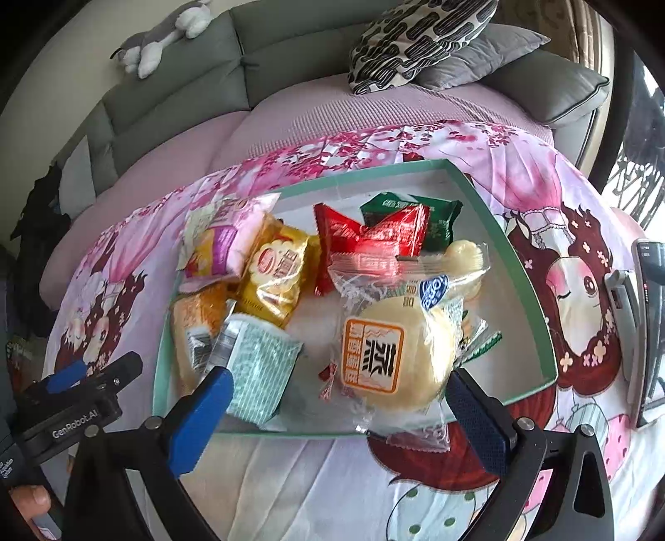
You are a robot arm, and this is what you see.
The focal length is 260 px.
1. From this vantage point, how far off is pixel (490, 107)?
34.8 cm
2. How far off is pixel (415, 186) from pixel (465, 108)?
31.5 cm
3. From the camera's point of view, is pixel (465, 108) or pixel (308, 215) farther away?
Pixel (465, 108)
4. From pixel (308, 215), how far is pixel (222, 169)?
26.6 cm
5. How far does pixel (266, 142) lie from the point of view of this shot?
40.5 cm
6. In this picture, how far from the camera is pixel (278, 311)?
16.9 cm
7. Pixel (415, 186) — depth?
24.6 cm
